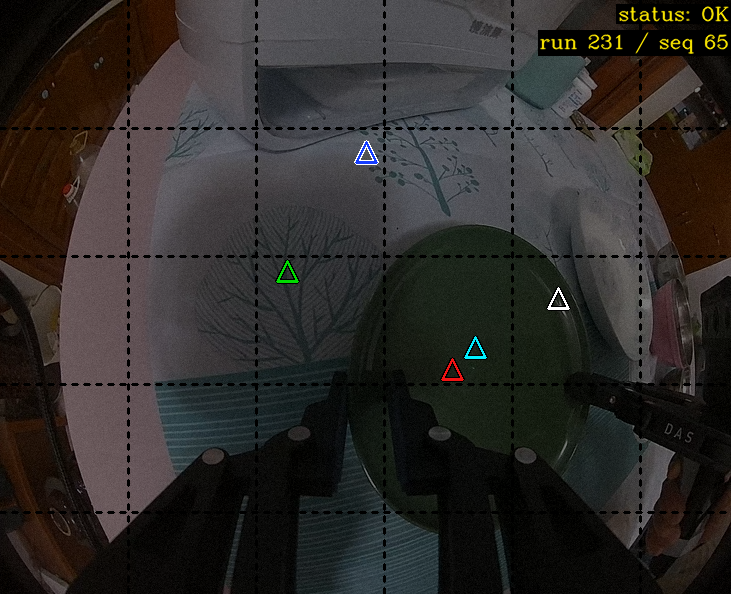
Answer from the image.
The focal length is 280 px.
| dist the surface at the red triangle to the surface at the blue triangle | 14.0 cm |
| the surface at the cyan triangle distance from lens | 14.1 cm |
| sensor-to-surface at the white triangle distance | 16.0 cm |
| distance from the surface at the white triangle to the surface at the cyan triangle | 8.2 cm |
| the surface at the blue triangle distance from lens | 15.9 cm |
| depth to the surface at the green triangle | 13.2 cm |
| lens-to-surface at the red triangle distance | 13.6 cm |
